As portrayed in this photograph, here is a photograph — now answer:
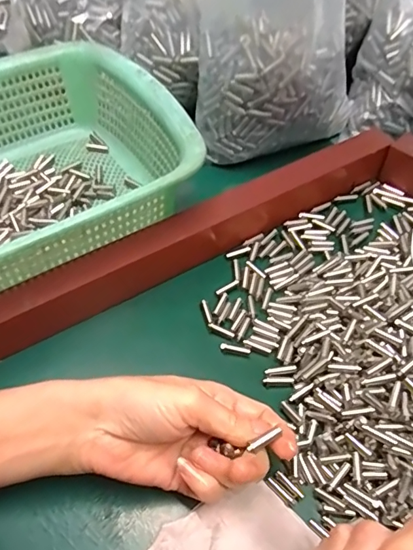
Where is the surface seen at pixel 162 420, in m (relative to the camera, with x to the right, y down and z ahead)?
(-0.023, 0.077, 0.237)

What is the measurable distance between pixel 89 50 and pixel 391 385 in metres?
0.38

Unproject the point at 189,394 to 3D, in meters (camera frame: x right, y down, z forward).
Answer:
(-0.010, 0.065, 0.247)

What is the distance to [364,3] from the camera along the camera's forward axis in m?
0.48

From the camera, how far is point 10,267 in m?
0.31

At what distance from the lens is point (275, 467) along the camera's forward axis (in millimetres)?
279

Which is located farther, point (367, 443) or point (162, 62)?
point (162, 62)

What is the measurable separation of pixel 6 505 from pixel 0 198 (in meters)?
0.27

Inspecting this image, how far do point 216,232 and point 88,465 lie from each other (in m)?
0.20

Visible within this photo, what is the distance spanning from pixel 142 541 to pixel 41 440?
0.08m

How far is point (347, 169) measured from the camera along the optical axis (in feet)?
1.47

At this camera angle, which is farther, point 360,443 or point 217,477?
point 360,443

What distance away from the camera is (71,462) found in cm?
24.3

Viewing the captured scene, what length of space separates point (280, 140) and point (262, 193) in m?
0.09

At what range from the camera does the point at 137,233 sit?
0.37 meters

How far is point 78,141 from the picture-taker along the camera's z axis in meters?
0.48

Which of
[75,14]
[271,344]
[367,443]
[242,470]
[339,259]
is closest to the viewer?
[242,470]

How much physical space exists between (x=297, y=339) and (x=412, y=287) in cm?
9.5

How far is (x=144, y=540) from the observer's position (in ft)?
0.83

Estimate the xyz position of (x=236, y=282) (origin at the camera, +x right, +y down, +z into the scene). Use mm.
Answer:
(22, 9, 378)

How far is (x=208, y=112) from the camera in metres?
0.45

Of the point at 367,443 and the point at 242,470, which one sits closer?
the point at 242,470

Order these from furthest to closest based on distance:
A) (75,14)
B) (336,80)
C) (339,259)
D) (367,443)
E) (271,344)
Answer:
(75,14) > (336,80) > (339,259) > (271,344) > (367,443)
